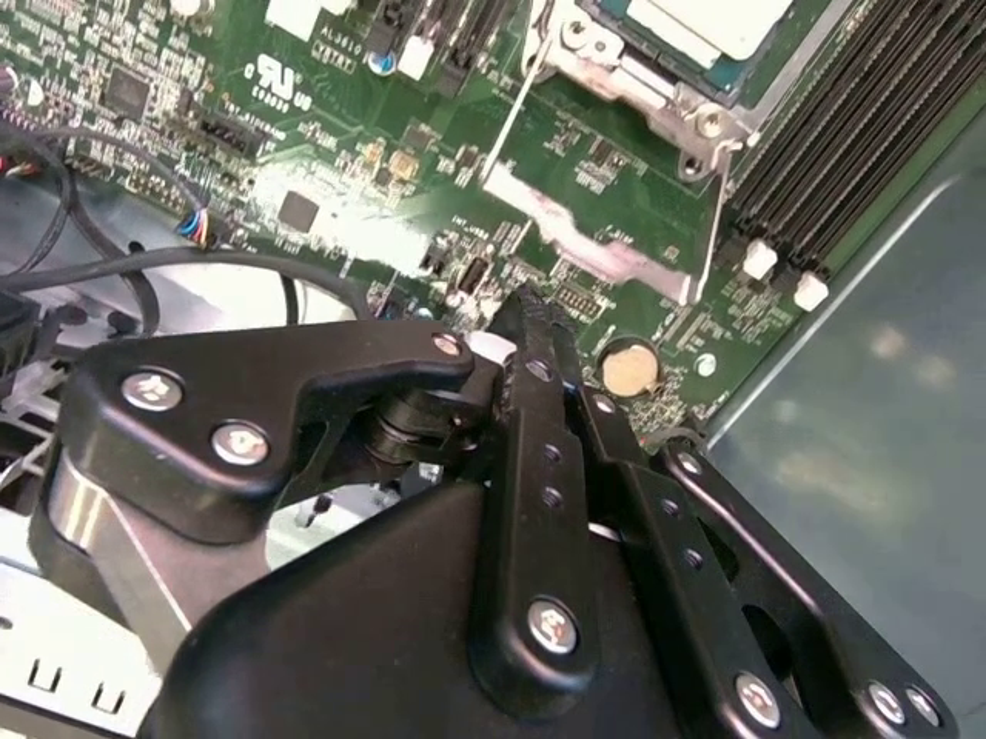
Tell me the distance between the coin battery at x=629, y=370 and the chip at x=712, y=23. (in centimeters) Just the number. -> 10.6
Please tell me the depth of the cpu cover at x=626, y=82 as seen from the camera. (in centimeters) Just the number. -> 17.1
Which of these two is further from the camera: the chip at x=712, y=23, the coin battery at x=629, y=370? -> coin battery
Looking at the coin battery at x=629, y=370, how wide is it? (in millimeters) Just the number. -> 21
